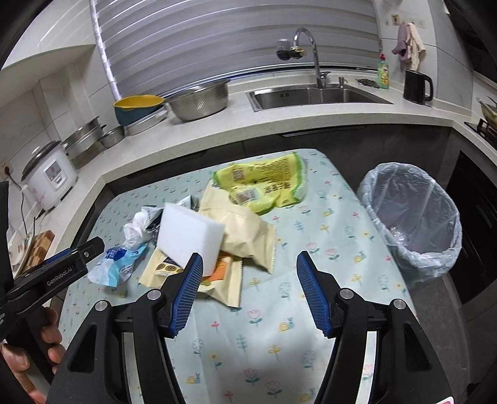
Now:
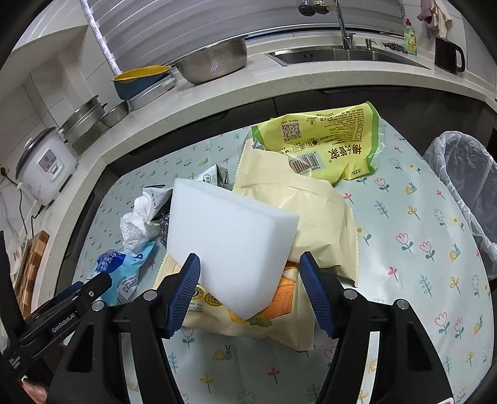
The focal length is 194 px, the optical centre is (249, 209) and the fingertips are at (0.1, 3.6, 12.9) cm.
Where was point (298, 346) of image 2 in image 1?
[227, 302]
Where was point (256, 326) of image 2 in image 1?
[202, 285]
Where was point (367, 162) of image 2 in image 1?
[292, 195]
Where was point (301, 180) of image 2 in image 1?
[234, 207]
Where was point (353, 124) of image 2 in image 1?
[281, 169]
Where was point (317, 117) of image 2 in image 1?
[254, 166]
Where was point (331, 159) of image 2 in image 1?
[266, 193]
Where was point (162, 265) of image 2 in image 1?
[151, 258]
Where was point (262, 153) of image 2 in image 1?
[215, 190]
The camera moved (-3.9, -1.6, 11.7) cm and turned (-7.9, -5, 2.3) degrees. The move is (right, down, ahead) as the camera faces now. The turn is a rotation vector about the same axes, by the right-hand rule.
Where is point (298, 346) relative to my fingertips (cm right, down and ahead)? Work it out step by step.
Same point in image 1: (227, 302)
Lens distortion: too large to triangulate
Depth ≈ 11.3 cm
Right of the camera ≈ 3.6 cm
Down from the camera ≈ 10.1 cm
Offset = (right, down, depth) - fingertips = (3.6, 10.1, 11.3) - (0.1, 3.6, 12.9) = (3.5, 6.5, -1.6) cm
Between the fingers? no
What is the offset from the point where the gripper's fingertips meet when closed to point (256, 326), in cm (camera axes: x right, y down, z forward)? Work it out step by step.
Same point in image 1: (202, 285)
Lens distortion: too large to triangulate
Depth ≈ 11.7 cm
Right of the camera ≈ 0.5 cm
Down from the camera ≈ 8.2 cm
Offset = (right, down, depth) - fingertips = (0.5, 8.2, 11.7) - (0.1, 3.6, 12.9) = (0.4, 4.6, -1.2) cm
Between the fingers? no
